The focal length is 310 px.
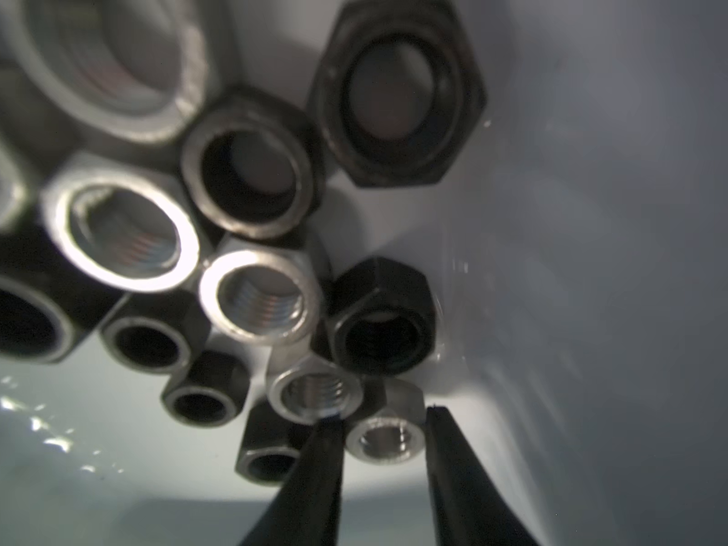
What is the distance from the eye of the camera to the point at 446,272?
0.246 ft

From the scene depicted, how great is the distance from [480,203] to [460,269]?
0.63 inches

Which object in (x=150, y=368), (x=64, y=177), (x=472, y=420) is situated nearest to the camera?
(x=64, y=177)

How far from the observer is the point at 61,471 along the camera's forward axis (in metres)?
0.107

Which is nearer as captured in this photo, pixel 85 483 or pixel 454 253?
pixel 454 253

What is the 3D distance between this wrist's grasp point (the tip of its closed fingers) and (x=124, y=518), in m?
0.106

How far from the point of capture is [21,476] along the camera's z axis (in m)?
0.098

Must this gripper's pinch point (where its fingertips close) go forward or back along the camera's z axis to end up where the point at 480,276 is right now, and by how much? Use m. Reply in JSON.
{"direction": "back", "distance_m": 0.021}

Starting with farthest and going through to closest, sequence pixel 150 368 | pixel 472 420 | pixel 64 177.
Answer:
pixel 472 420 → pixel 150 368 → pixel 64 177

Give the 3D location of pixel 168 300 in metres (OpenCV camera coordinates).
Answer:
(-0.045, 0.006, 0.072)

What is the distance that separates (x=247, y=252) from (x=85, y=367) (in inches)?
2.48

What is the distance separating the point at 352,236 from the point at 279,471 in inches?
2.99

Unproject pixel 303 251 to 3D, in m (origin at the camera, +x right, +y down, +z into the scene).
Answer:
(-0.012, -0.004, 0.064)

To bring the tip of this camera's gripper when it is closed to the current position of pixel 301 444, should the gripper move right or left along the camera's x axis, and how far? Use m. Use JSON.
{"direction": "left", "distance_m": 0.023}

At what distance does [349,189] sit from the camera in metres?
0.063

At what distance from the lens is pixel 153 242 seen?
0.065 metres

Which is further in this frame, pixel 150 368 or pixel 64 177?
pixel 150 368

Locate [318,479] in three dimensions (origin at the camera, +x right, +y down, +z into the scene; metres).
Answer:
(-0.010, 0.043, 0.070)

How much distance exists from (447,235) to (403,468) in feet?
0.332

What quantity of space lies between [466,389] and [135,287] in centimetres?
9.3

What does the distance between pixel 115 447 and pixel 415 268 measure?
4.42 inches

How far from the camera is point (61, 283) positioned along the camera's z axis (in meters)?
0.063

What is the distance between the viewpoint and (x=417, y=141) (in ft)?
0.182

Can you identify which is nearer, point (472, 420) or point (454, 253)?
point (454, 253)

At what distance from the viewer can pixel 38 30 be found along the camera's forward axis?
0.045 metres

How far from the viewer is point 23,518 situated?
101 millimetres

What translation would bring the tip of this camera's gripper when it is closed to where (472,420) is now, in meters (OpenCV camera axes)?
(0.034, 0.001, 0.012)
